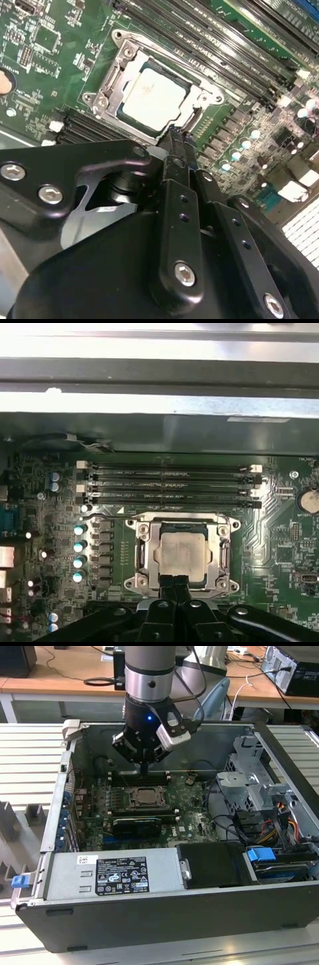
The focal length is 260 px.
(1) How far does the camera sit from the lowered cpu cover at <146, 552>, in inches? No need to be exact. Digits only.
Solution: 9
(2) How far off is pixel <289, 573> from whoever took this picture, in inches? No need to be exact. Digits only.
Solution: 9
(3) I need the actual distance from pixel <76, 589> to the lowered cpu cover at <146, 552>, not the on-screen one. (Unit: inches) No need to be exact. Digits only.
Solution: 3
(4) I'd like the distance from the camera to pixel <161, 567>. (Unit: inches) No need to be exact. Digits only.
Solution: 9
(5) depth from camera for pixel <79, 461>
(Unit: inches) No need to be exact. Digits only.
Solution: 9
(6) What's the as-the-crow-flies distance from pixel <161, 567> to pixel <289, 573>, in inches? No need to be exact. Digits only.
Solution: 5
